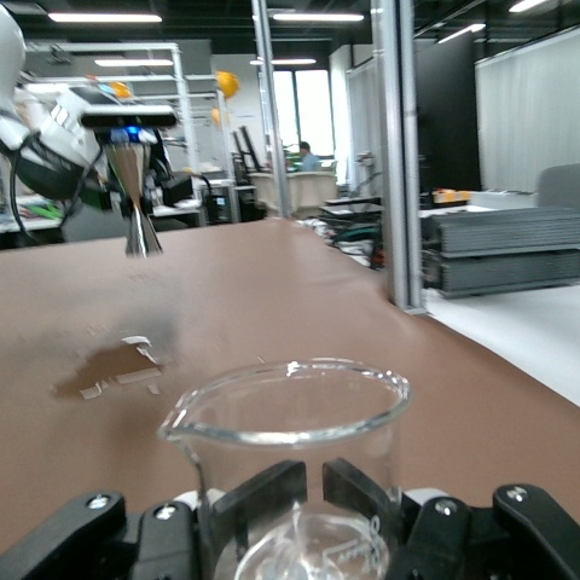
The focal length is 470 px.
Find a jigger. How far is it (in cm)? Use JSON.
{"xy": [127, 157], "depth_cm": 53.9}
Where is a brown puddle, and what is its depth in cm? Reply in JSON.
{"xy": [120, 365], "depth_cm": 57.8}
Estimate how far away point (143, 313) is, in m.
0.772
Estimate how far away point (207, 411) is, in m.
0.125
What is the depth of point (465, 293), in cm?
76.1
